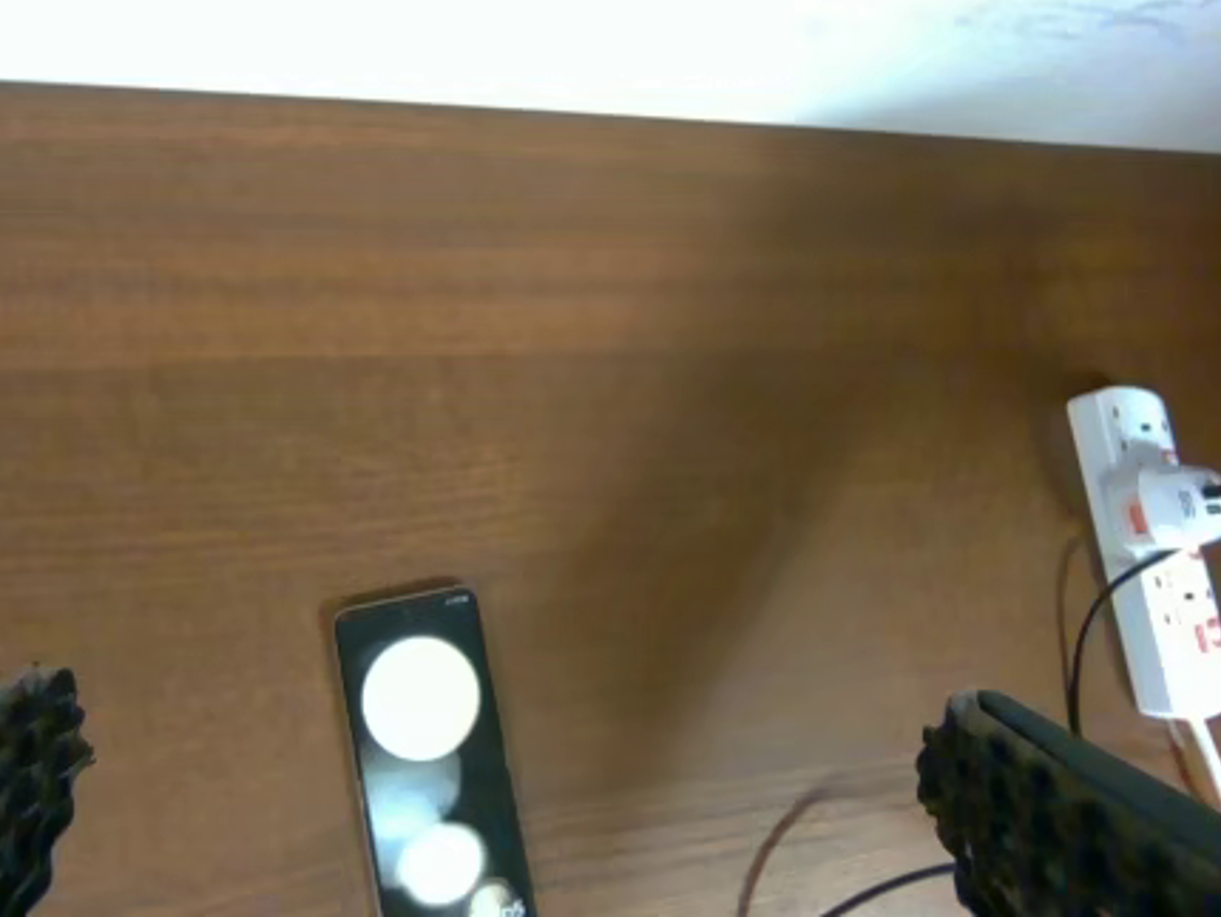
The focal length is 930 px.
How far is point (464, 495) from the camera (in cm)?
47.1
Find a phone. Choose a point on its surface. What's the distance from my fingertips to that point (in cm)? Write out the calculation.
Where the fingertips would meet: at (515, 734), depth ~ 9.5 cm
Phone: at (438, 802), depth ~ 42.6 cm
Ahead = object depth - fingertip depth = 42.6 - 9.5 = 33.1 cm
Right of the fingertips ~ -3.9 cm
Down from the fingertips ~ 14.8 cm
Distance = sqrt(ahead**2 + right**2 + down**2) = sqrt(33.1**2 + (-3.9)**2 + 14.8**2) = 36.5 cm
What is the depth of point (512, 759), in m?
0.446
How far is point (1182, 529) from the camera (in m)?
0.543
